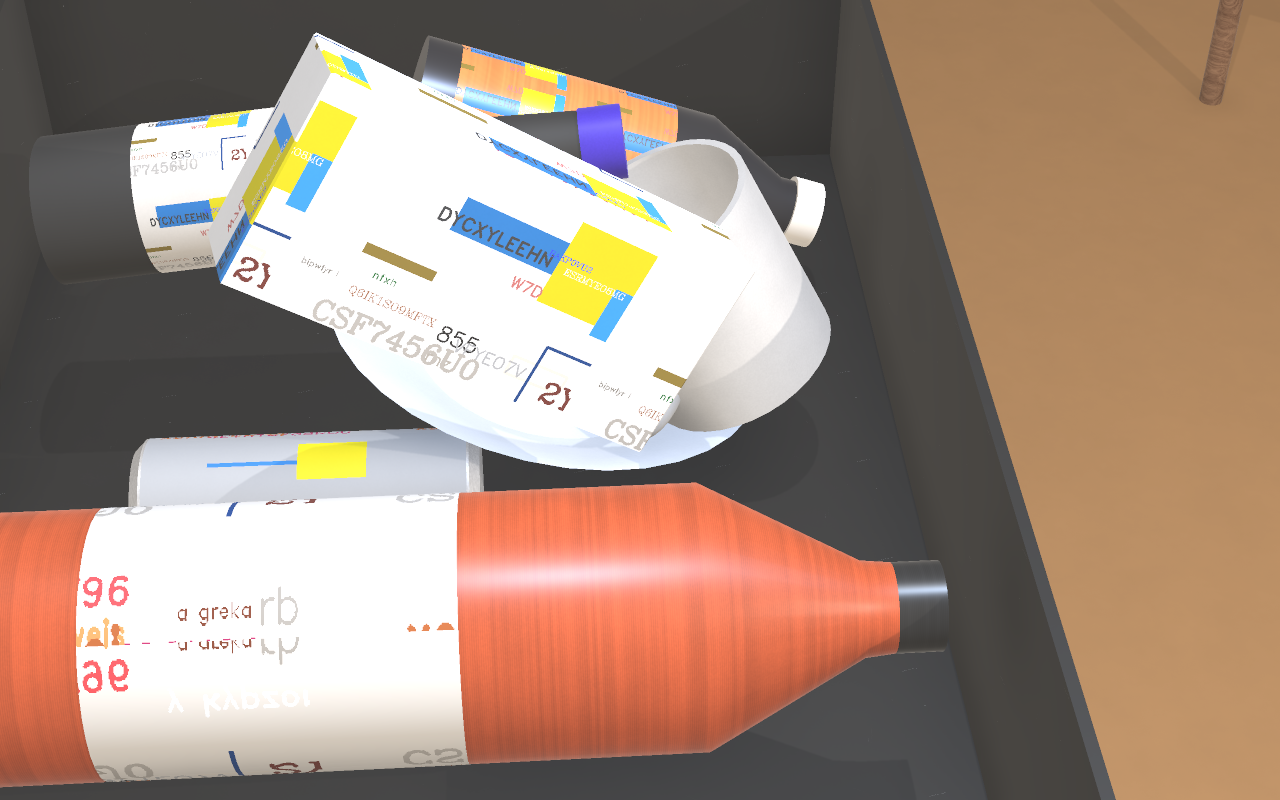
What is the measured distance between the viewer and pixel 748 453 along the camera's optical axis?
2.784ft

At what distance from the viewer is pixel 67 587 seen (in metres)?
0.606

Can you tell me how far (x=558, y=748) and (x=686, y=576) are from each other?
0.229 ft

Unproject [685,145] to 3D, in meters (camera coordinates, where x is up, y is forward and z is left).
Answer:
(0.102, 0.800, -0.018)

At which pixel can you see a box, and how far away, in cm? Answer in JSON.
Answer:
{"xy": [473, 248], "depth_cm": 67.0}

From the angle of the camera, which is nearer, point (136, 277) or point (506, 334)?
point (506, 334)

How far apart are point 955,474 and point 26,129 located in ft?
1.576

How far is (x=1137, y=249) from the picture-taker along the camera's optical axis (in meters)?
2.252

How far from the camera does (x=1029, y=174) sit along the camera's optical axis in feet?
7.776

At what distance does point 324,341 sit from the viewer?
907 millimetres

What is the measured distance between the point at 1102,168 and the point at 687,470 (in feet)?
5.441

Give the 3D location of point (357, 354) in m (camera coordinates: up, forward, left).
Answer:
(0.018, 0.786, 0.112)

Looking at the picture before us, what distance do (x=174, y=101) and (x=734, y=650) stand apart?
0.507m

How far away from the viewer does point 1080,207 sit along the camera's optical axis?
2.317 meters

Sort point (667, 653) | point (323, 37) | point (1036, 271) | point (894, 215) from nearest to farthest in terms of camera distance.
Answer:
1. point (667, 653)
2. point (323, 37)
3. point (894, 215)
4. point (1036, 271)

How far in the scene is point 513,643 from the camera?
0.606 meters

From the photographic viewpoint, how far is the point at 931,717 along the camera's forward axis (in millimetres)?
735
